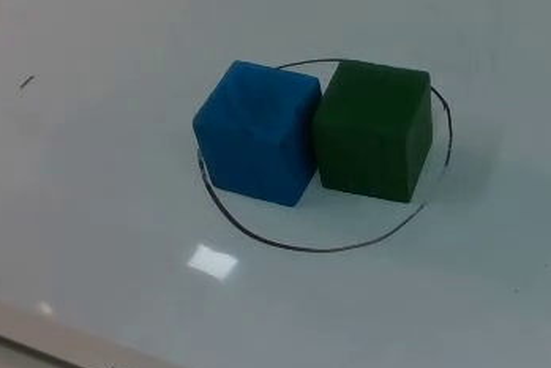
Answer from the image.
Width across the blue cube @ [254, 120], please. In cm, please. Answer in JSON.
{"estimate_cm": 5.9}
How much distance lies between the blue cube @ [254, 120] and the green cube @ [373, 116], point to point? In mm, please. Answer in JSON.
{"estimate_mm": 59}
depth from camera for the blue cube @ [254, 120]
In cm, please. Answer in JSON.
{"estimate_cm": 47.3}
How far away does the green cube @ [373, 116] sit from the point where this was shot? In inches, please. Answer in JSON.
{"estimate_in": 18.4}
